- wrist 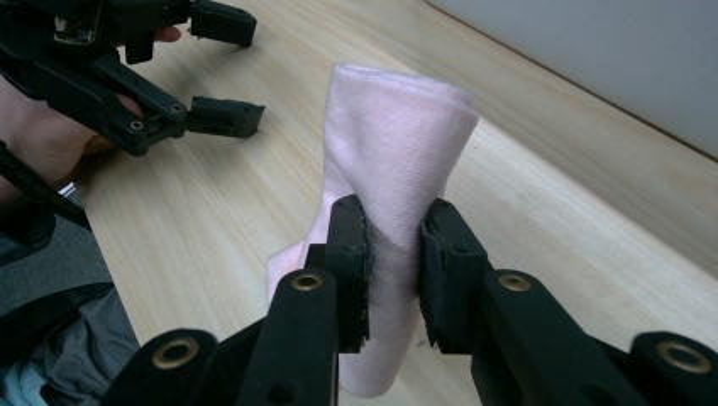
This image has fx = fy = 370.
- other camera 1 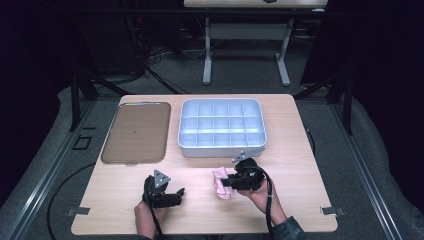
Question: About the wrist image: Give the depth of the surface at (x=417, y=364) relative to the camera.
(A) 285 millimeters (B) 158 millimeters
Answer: (B) 158 millimeters

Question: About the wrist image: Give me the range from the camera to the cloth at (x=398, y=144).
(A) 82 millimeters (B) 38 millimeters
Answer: (A) 82 millimeters

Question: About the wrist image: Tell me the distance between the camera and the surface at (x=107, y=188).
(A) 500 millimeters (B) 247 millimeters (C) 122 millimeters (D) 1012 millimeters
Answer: (B) 247 millimeters

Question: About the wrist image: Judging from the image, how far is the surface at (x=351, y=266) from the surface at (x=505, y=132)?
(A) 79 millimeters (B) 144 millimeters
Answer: (B) 144 millimeters

